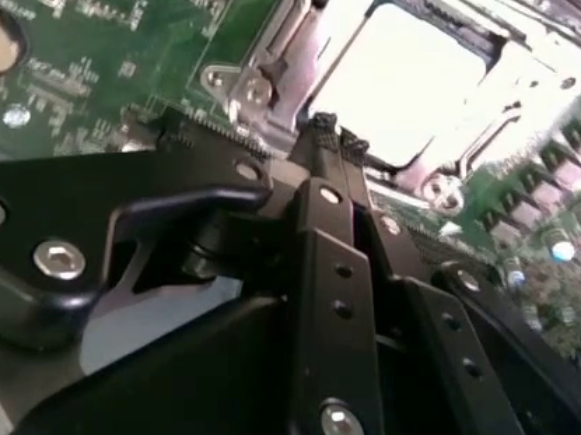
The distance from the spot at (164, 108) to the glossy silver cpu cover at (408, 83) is 7.8 centimetres.
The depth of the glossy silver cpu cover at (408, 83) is 16.3 centimetres.
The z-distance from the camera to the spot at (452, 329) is 9.1 centimetres.
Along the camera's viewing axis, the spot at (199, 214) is 10.5 centimetres out.
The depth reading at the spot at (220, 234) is 10.7 centimetres.
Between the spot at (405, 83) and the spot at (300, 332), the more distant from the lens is the spot at (405, 83).
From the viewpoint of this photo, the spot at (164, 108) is 18.0 centimetres away.
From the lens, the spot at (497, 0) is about 15.3 centimetres away.
